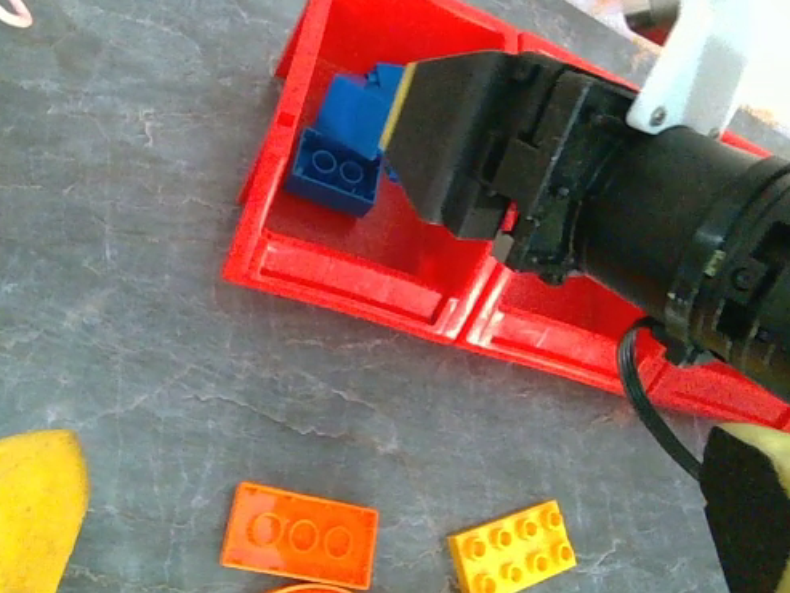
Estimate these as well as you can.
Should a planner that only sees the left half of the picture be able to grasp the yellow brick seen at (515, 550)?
No

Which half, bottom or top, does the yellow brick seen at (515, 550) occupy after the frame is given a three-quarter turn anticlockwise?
Bottom

